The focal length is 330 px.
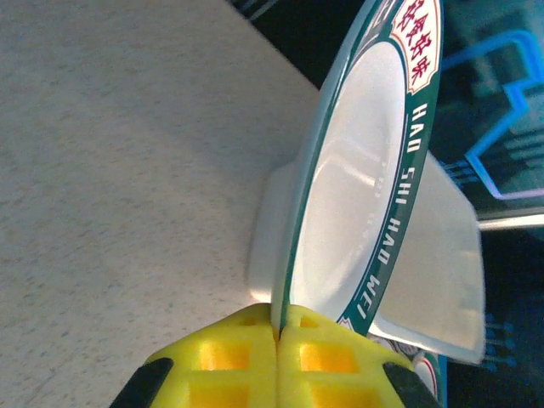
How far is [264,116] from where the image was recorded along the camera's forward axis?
473 millimetres

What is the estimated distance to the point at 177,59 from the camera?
0.382 metres

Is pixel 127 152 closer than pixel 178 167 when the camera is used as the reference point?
Yes

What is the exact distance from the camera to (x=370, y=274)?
0.199 meters

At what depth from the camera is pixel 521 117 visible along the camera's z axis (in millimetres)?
564

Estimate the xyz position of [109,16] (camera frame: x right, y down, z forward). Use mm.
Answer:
(-165, -190, 333)

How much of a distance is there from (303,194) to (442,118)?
0.621m

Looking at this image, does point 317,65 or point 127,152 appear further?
point 317,65

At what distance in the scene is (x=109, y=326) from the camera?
29.1cm

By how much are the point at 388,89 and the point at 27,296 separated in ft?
0.965

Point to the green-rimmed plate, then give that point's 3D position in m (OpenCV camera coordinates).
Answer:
(357, 195), at (0.048, -0.004, 0.187)

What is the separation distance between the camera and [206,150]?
393 mm

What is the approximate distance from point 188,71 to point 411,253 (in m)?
0.409

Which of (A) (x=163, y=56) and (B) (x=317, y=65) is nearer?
(A) (x=163, y=56)

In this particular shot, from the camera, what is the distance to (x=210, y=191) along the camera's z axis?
38.8 cm

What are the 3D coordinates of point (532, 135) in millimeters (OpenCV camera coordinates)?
(474, -124, 595)

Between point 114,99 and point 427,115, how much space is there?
285mm

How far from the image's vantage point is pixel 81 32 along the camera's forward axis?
311 mm
